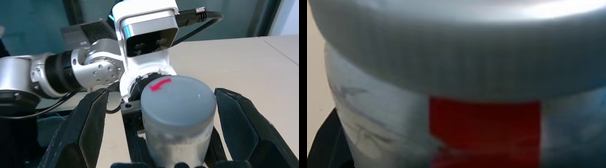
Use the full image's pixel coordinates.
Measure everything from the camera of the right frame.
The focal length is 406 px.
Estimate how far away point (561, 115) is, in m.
0.061
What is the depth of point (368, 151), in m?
0.072
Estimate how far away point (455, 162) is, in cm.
6.4
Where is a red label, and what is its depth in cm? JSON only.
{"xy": [486, 151], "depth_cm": 6.2}
